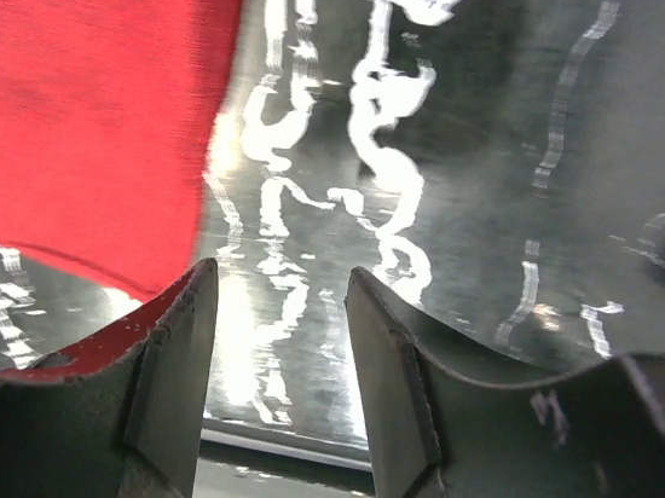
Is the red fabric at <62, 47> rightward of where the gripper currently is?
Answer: nope
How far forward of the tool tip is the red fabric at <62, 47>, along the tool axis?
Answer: Roughly 7.8 centimetres ahead of the tips.
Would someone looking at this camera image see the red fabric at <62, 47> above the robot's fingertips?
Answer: Yep.
